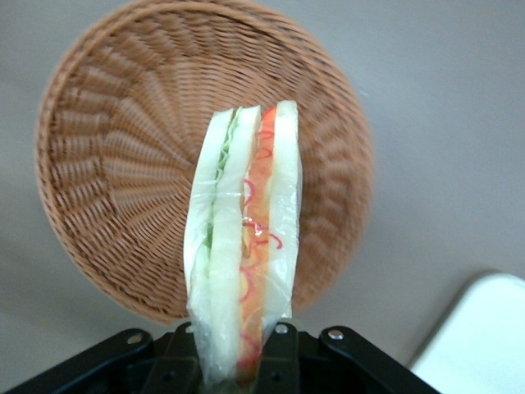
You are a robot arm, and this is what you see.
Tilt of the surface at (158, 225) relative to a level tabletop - 5 deg
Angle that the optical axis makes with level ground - 75 deg
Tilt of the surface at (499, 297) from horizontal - 1 deg
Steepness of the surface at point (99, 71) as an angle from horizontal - 59 deg
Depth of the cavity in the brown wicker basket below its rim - 5.1 cm
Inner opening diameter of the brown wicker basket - 26.8 cm
